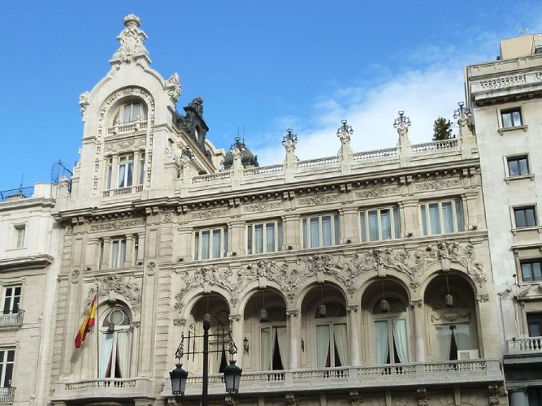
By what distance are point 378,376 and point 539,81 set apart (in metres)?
17.1

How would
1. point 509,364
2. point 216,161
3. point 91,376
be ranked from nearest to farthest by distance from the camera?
point 509,364 < point 91,376 < point 216,161

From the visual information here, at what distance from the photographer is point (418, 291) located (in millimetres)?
36684

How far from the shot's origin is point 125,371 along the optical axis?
132 feet

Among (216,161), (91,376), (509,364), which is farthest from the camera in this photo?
(216,161)

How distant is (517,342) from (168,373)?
1750 centimetres

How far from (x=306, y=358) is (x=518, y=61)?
1951 cm

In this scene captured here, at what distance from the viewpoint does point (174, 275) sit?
41.0 metres

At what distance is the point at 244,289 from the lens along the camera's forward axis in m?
39.5

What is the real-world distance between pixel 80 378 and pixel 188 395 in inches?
262

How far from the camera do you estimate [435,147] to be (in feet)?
129

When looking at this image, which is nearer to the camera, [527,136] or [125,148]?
[527,136]

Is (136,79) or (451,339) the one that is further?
(136,79)

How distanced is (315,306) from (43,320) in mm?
15408

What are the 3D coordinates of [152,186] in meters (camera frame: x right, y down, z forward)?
(-6.90, -0.97, 43.16)

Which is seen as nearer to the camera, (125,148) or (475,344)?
(475,344)

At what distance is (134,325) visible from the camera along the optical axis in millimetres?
40565

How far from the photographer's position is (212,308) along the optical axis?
41738 mm

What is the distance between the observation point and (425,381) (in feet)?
113

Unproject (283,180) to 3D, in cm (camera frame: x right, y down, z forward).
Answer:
(67, -123, 4085)

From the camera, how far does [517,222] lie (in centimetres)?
3661

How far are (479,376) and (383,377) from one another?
4359 mm

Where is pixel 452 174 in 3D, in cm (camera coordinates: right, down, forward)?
(932, -144, 3825)
